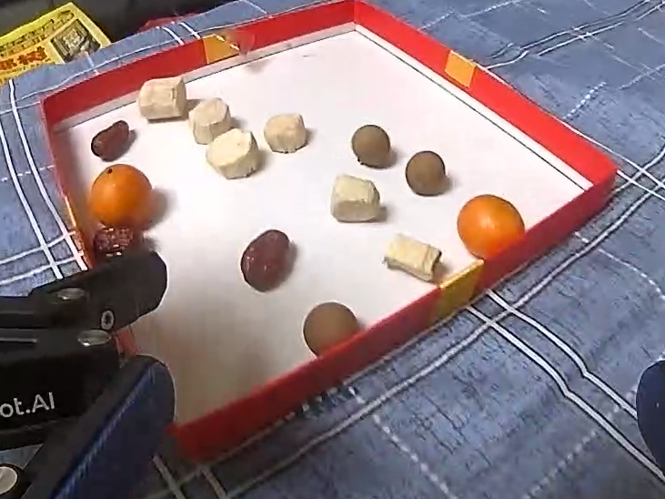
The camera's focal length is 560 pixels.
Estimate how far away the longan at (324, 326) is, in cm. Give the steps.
Real span ≈ 2.3 cm
Edges: (303, 338), (352, 312)
Span in the image = √((352 − 303)² + (338 − 312)²) = 55 px
Depth = focal length × real span / span in the image = 560 × 2.3 / 55 = 23.4 cm
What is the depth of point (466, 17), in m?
0.473
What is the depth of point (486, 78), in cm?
35.6
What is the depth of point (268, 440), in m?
0.202
